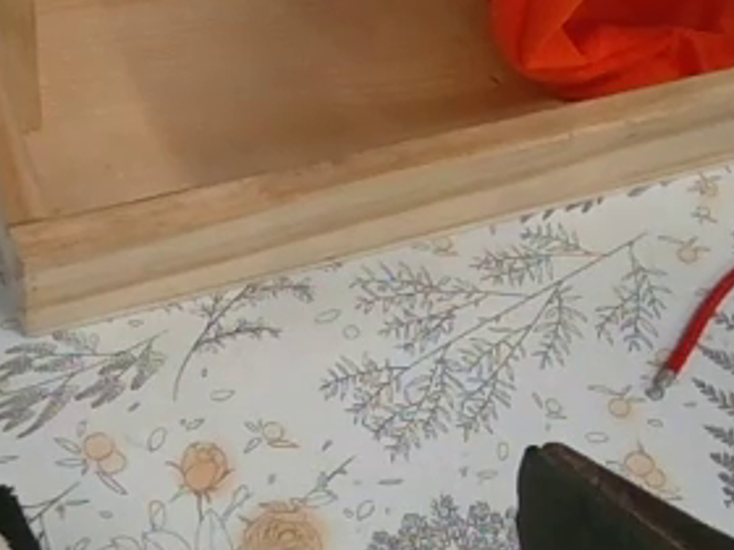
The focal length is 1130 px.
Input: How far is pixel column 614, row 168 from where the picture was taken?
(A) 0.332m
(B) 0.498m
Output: (B) 0.498m
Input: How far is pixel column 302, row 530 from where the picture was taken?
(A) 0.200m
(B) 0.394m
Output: (B) 0.394m
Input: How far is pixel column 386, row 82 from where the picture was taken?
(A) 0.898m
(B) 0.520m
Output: (B) 0.520m
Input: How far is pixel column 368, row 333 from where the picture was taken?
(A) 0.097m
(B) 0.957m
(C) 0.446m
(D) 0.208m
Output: (C) 0.446m
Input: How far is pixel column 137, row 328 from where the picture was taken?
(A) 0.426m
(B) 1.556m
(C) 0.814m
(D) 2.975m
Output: (A) 0.426m
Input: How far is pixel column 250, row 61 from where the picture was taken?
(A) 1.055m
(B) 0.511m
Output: (B) 0.511m
